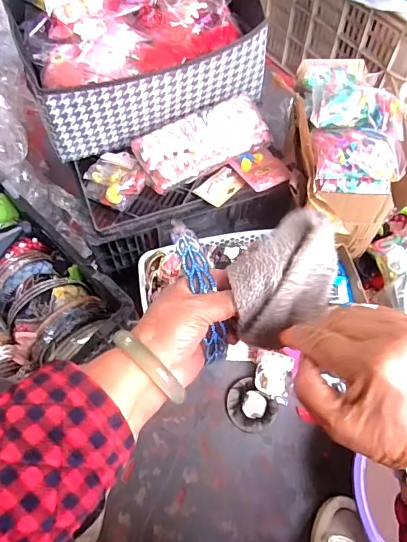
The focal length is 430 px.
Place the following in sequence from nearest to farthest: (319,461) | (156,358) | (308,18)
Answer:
(156,358) → (319,461) → (308,18)

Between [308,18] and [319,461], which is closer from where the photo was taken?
[319,461]

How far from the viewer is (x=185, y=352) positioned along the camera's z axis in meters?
0.33

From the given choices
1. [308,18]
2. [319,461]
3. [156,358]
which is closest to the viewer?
[156,358]

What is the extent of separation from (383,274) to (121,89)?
0.58 meters

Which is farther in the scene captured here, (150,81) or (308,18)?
(308,18)

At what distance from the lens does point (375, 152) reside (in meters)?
0.68

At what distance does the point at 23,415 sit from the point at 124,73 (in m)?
0.58

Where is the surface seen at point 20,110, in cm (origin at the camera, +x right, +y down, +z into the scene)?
(-44.0, -38.5, 103.0)

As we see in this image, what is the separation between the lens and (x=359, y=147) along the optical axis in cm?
67.8

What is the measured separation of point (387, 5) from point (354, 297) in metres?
0.58

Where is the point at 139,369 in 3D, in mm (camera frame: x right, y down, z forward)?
(-48, 73, 319)

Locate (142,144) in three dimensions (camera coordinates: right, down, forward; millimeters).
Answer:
(-104, -215, 730)

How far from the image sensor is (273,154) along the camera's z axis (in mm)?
811

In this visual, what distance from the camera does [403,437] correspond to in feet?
0.81

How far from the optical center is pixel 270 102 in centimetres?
111.6

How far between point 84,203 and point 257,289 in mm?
513

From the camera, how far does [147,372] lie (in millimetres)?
322

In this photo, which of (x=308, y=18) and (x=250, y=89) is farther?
(x=308, y=18)

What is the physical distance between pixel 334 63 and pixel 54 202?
0.65 metres

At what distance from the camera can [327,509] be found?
691mm

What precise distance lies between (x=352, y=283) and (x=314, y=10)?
0.68 metres

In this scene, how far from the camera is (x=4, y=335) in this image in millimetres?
677
